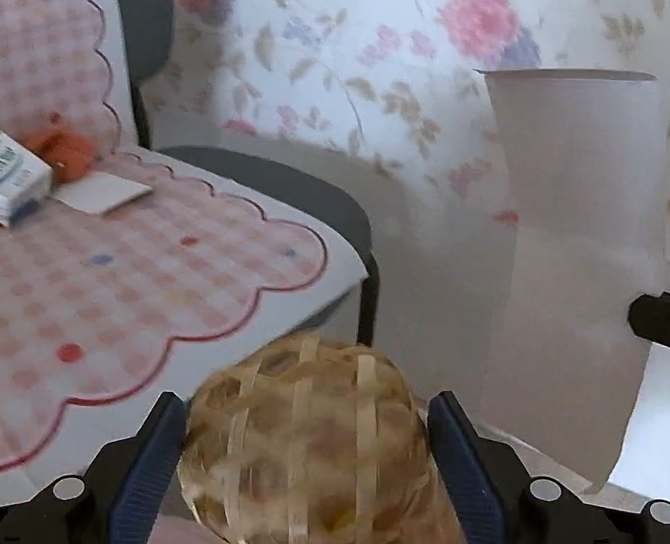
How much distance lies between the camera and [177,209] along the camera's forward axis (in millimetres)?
391

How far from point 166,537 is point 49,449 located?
0.077 m

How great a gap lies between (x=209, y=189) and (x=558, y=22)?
0.489 metres

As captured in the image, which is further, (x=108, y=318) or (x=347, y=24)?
(x=347, y=24)

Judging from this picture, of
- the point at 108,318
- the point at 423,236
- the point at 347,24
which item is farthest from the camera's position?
the point at 423,236

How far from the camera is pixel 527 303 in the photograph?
0.209 m

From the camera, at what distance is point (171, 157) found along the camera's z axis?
49.8 cm

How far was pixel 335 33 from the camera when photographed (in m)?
0.604

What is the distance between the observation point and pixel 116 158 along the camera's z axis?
497 mm

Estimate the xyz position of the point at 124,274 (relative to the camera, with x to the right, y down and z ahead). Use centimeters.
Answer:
(-15.3, 0.1, 29.6)

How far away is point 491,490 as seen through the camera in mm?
73

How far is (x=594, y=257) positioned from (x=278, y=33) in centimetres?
63.6

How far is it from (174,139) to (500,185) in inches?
25.21

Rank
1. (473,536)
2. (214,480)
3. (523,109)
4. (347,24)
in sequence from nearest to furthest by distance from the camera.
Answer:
(473,536) → (214,480) → (523,109) → (347,24)

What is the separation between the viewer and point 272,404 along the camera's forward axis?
4.34 inches

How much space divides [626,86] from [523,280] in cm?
11.1

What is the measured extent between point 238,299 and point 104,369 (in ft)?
0.345

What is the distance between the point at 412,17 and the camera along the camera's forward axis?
0.545 meters

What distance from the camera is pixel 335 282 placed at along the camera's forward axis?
13.61 inches

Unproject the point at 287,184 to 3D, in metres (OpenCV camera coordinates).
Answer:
(-0.049, -0.092, 0.452)

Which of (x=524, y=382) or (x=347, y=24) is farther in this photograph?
(x=347, y=24)

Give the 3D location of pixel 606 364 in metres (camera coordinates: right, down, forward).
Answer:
(0.130, 0.042, 0.178)

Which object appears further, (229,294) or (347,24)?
(347,24)
